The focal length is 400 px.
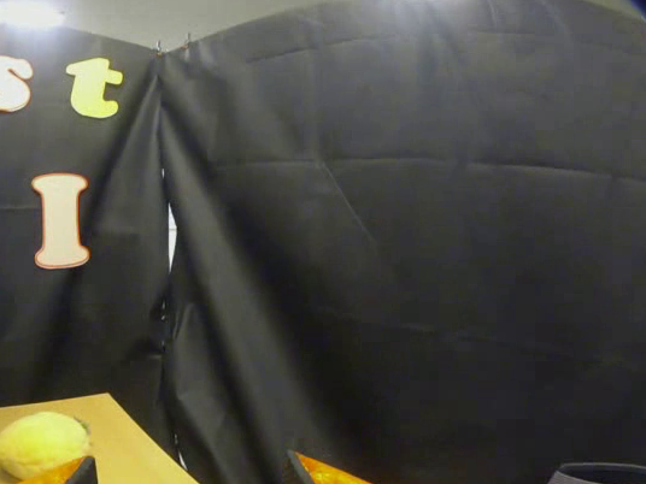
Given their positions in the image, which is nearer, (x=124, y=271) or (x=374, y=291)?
(x=374, y=291)

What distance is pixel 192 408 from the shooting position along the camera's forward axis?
91.6 centimetres

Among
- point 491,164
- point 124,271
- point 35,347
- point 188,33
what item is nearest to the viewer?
point 491,164

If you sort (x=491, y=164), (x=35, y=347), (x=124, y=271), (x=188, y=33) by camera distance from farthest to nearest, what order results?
1. (x=188, y=33)
2. (x=124, y=271)
3. (x=35, y=347)
4. (x=491, y=164)

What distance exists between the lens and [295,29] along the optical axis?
868 millimetres

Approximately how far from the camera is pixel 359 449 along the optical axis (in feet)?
2.347

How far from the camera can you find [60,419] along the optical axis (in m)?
0.495

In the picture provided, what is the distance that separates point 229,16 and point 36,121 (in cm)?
79.0

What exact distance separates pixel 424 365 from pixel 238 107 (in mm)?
807

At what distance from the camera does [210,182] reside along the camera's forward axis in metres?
0.960

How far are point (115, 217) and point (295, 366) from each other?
2.258 ft

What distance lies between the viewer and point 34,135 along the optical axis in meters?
0.779

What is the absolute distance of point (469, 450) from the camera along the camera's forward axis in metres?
0.620

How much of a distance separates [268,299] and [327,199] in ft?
0.945

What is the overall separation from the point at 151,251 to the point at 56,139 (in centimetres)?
47.0

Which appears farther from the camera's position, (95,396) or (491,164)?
(95,396)

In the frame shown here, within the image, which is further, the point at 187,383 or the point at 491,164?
the point at 187,383

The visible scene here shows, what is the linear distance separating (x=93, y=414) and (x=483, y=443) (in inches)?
34.73

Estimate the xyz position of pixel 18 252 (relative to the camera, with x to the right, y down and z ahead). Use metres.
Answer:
(-0.750, 0.001, 0.742)

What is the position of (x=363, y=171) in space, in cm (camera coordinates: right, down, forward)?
(8.8, -16.0, 76.7)

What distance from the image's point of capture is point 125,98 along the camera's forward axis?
3.399ft

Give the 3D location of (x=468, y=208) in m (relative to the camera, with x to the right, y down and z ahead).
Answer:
(0.271, -0.075, 0.670)

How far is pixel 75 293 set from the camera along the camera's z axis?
0.892 m
